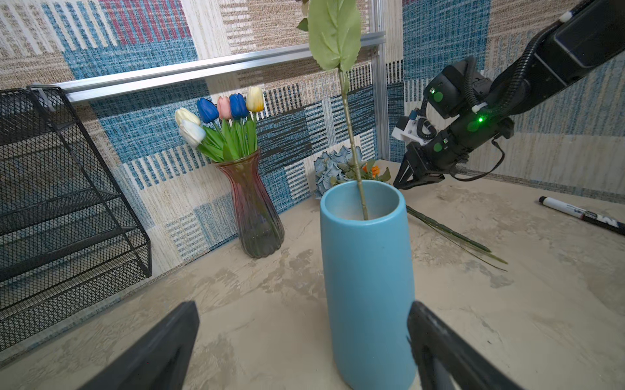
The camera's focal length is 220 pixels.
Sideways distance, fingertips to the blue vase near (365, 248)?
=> 4.8 cm right.
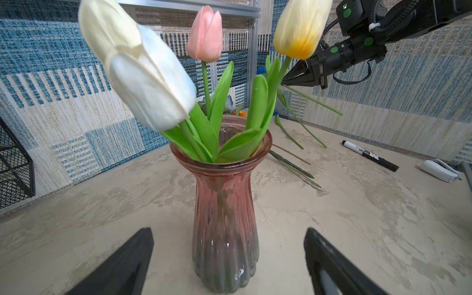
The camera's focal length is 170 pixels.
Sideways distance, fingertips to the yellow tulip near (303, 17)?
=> 5.1 cm right.
